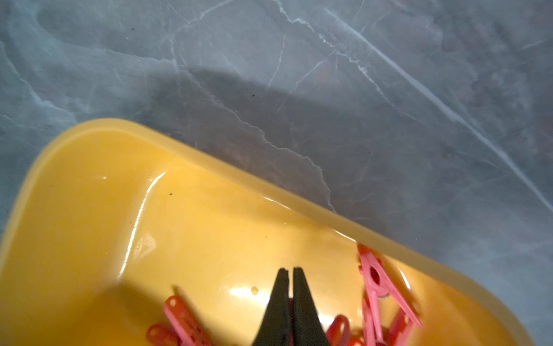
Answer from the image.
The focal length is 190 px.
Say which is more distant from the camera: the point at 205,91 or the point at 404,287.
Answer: the point at 205,91
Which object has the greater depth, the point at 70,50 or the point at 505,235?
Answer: the point at 70,50
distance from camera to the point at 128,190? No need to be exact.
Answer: 5 inches
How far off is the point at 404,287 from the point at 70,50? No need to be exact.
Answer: 12 inches
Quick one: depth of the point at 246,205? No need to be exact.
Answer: 6 inches
